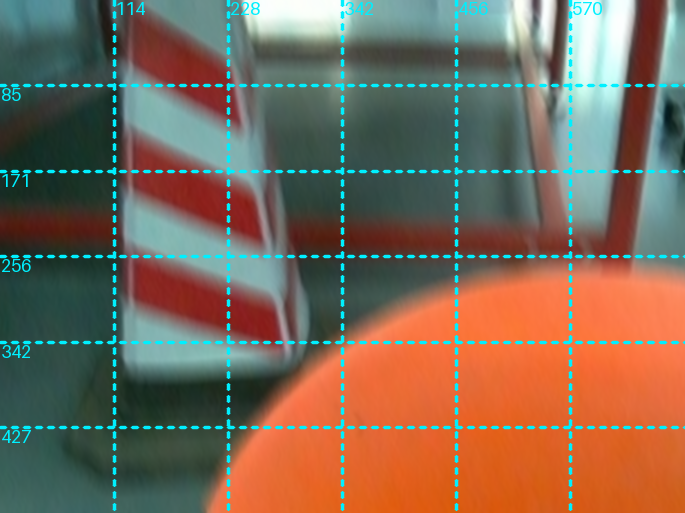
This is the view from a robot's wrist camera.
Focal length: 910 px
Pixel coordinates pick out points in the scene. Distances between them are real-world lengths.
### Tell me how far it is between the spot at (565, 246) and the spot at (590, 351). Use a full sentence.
The distance of the spot at (565, 246) from the spot at (590, 351) is about 131.2 cm.

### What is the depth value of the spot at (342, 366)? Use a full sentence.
The range from the camera to the spot at (342, 366) is 7.9 cm.

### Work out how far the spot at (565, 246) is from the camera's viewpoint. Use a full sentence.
From the viewpoint of this photo, the spot at (565, 246) is 134.8 cm away.

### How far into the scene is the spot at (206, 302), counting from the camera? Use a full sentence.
The camera sees the spot at (206, 302) at a depth of 107.2 cm.

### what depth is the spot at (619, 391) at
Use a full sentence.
The spot at (619, 391) is at a depth of 7.0 cm.

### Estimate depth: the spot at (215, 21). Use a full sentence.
The range from the camera to the spot at (215, 21) is 100.1 cm.

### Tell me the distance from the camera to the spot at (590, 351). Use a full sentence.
The z-distance from the camera to the spot at (590, 351) is 7.4 cm.

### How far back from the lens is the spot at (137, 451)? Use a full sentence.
The image puts the spot at (137, 451) at a depth of 107.1 cm.

